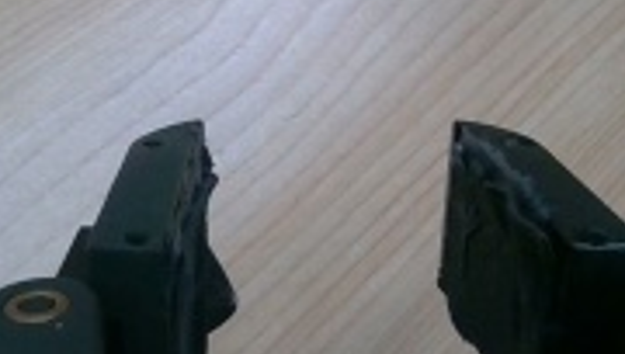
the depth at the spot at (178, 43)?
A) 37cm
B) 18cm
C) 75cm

B) 18cm

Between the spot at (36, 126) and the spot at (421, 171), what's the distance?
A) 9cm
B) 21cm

A) 9cm

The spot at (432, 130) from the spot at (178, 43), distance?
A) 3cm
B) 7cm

B) 7cm

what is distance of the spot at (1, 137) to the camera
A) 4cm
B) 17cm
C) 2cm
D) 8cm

B) 17cm

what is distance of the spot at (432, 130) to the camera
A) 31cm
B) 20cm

B) 20cm

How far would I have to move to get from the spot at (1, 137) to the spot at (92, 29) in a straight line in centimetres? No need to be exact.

3cm

